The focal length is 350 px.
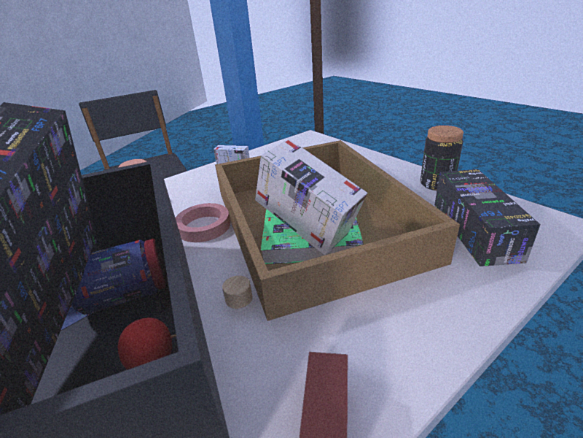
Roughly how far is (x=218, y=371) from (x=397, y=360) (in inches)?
8.39

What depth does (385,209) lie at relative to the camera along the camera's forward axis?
685 mm

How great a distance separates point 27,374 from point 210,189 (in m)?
0.542

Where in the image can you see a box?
(486, 218)

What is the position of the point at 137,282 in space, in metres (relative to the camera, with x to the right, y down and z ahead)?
(-0.214, 0.088, 0.493)

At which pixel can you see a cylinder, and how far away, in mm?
[237,292], 497 mm

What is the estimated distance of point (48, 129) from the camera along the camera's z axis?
1.150 feet

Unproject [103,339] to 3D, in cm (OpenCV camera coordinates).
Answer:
(-25.3, 16.1, 47.6)

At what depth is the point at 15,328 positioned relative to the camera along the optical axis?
31.9 cm

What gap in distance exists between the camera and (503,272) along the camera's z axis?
1.746 feet

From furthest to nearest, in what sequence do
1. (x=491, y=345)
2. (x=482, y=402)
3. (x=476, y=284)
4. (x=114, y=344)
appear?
(x=482, y=402), (x=476, y=284), (x=114, y=344), (x=491, y=345)

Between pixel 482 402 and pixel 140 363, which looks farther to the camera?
pixel 482 402

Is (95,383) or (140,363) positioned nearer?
(95,383)

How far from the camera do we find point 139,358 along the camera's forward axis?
391 millimetres

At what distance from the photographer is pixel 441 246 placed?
52.7 cm

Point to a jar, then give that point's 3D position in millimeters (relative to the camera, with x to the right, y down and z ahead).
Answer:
(440, 153), at (297, -130, 706)

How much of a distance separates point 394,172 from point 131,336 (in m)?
0.661

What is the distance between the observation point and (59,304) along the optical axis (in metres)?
0.408

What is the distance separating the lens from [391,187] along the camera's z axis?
0.647 meters

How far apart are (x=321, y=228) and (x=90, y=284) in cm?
32.5
